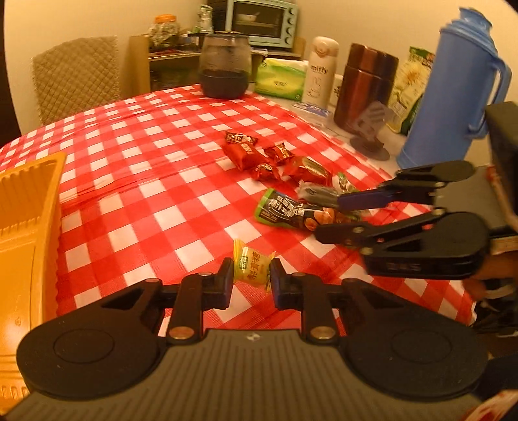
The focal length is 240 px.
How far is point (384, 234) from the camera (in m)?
0.15
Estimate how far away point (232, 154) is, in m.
0.31
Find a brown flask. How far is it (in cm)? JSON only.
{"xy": [366, 84], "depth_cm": 41.1}
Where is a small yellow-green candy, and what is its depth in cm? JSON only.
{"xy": [251, 267], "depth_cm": 15.0}
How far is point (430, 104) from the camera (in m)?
0.30
